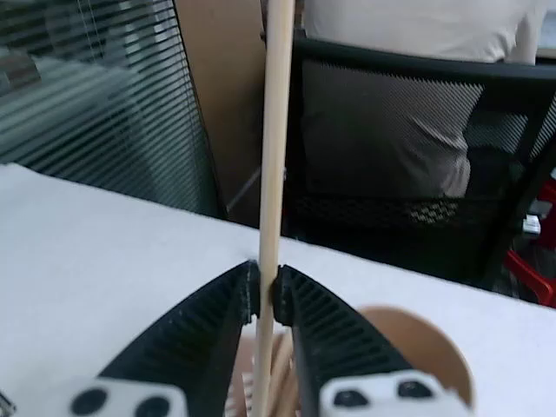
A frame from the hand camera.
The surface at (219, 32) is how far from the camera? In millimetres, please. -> It's about 1159mm away.
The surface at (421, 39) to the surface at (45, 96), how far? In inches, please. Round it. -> Close to 29in.
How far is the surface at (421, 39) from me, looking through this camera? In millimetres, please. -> The depth is 645mm.
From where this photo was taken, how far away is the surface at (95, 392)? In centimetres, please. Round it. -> Somewhere near 7cm.
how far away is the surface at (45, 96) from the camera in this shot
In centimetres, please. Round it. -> Roughly 81cm from the viewpoint.
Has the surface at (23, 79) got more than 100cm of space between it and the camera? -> No.
